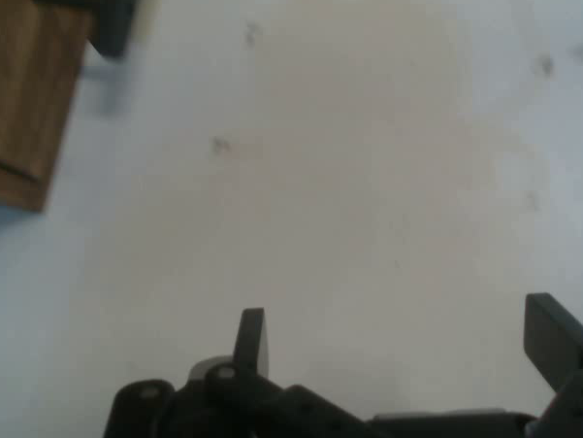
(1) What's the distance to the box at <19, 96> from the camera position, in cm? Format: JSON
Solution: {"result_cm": 30.6}
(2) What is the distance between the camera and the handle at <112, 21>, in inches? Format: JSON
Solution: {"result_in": 11.9}
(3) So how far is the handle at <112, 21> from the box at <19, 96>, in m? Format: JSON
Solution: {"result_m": 0.062}
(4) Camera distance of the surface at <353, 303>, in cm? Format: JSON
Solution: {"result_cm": 33.3}
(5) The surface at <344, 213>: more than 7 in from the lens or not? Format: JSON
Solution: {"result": true}
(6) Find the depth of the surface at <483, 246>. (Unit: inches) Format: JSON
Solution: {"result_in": 13.0}
